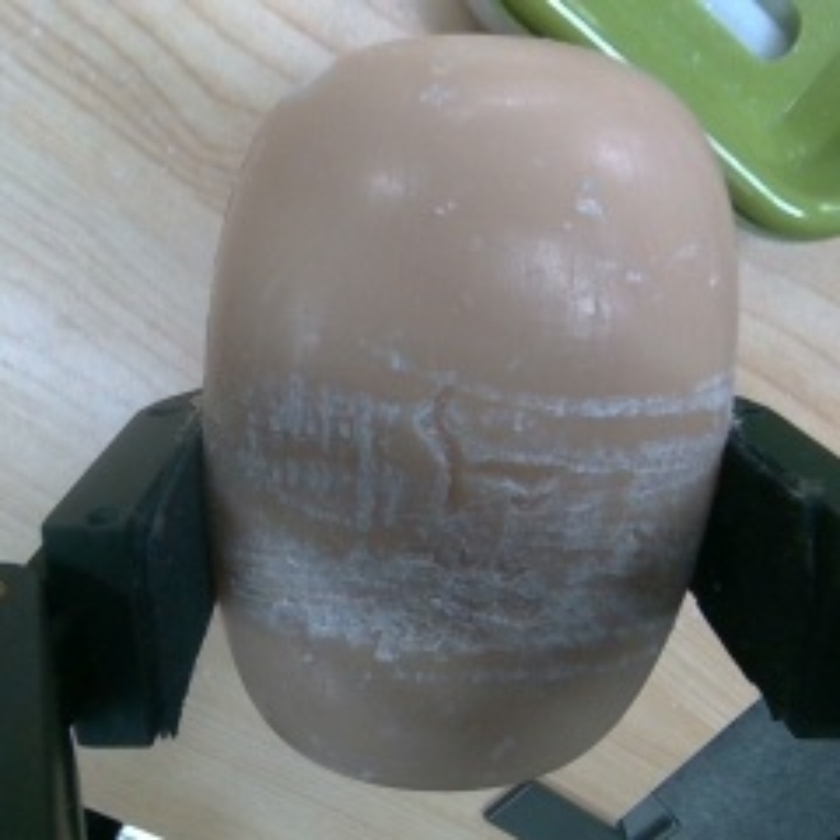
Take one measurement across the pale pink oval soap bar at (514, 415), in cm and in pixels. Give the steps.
Physical size ≈ 5.5 cm
Endpoints: (203, 396), (727, 429)
Size in pixels = √((727 - 203)² + (429 - 396)²) = 525 px
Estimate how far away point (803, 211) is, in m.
0.13
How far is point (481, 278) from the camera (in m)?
0.07
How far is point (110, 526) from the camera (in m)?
0.07
